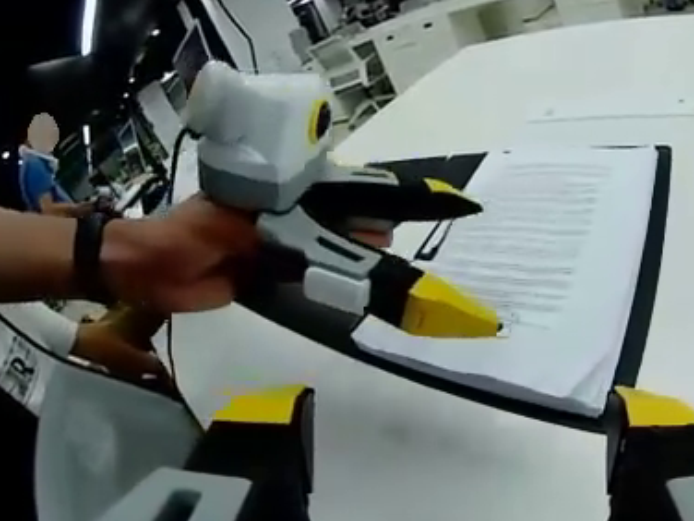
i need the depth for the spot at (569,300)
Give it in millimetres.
approx. 244 mm
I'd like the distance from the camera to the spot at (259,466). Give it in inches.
approx. 2.9 in
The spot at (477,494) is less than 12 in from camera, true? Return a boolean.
true
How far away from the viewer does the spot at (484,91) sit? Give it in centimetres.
approx. 67.7 cm
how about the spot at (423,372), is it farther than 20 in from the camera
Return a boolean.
false
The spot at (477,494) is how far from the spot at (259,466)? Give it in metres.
approx. 0.184 m
